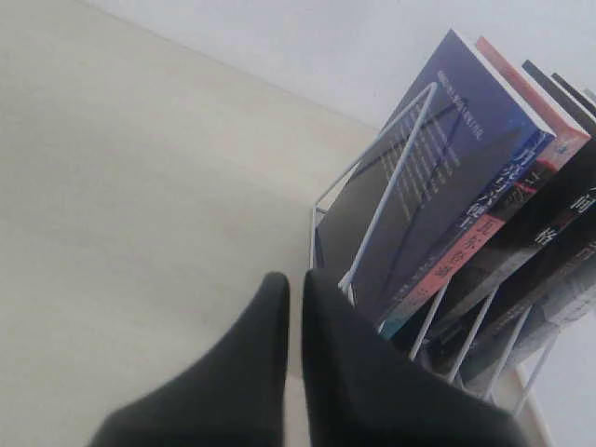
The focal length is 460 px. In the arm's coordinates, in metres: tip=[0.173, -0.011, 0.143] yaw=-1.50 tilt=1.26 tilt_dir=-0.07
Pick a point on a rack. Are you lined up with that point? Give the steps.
Rack: pixel (391, 178)
Spot straight below the gripper: below the image
Gap right in the image ≈ 0.101 m
Gap up in the image ≈ 0.194 m
Image right, in the arm's axes = (cos(yaw), sin(yaw)) = (cos(-1.50), sin(-1.50)) = (0.071, -0.997)
Image up, in the arm's axes = (-sin(yaw), cos(yaw)) = (0.997, 0.071)
Move = gap right · image right + gap up · image up = 0.101 · (0.071, -0.997) + 0.194 · (0.997, 0.071) = (0.201, -0.087) m
Goal = tip + move = (0.173, -0.011) + (0.201, -0.087) = (0.374, -0.098) m
Distance to move = √(0.201² + (-0.087)²) = 0.219 m
Lined up (within 0.02 m)? 0.219 ≥ 0.02, so no
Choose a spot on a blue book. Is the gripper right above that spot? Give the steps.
Blue book: pixel (439, 178)
Spot straight below the gripper: below the image
Gap right in the image ≈ 0.105 m
Gap up in the image ≈ 0.153 m
Image right, in the arm's axes = (cos(yaw), sin(yaw)) = (cos(-1.50), sin(-1.50)) = (0.071, -0.997)
Image up, in the arm's axes = (-sin(yaw), cos(yaw)) = (0.997, 0.071)
Move = gap right · image right + gap up · image up = 0.105 · (0.071, -0.997) + 0.153 · (0.997, 0.071) = (0.160, -0.094) m
Goal = tip + move = (0.173, -0.011) + (0.160, -0.094) = (0.333, -0.105) m
Distance to move = √(0.160² + (-0.094)²) = 0.186 m
Lined up (within 0.02 m)? 0.186 ≥ 0.02, so no
